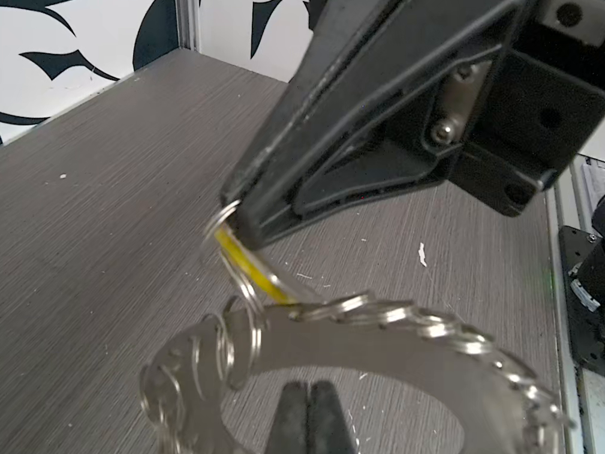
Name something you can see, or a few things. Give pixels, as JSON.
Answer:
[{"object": "small yellow-headed key", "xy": [249, 263]}]

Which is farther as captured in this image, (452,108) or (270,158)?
(452,108)

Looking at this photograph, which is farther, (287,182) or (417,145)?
(417,145)

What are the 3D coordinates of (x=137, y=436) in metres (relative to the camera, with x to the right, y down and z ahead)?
(-0.127, 0.149, 0.333)

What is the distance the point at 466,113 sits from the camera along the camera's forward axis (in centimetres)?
11.1

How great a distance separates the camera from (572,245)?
51.4cm

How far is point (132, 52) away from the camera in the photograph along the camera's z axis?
728 millimetres

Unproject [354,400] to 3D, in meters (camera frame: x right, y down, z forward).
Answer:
(0.046, 0.139, 0.372)

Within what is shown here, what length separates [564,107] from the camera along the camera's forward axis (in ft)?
0.34

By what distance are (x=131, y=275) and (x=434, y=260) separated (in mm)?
342

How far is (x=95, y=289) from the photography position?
411mm

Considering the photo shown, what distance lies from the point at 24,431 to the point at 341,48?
0.37 metres

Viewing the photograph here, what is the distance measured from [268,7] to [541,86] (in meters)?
0.75

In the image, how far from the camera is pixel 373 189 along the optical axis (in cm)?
11.7

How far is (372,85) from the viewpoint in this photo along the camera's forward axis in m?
0.09

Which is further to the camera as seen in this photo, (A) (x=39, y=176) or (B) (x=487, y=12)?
(A) (x=39, y=176)

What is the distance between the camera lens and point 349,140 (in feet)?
0.30

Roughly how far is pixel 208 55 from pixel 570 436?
0.85 m
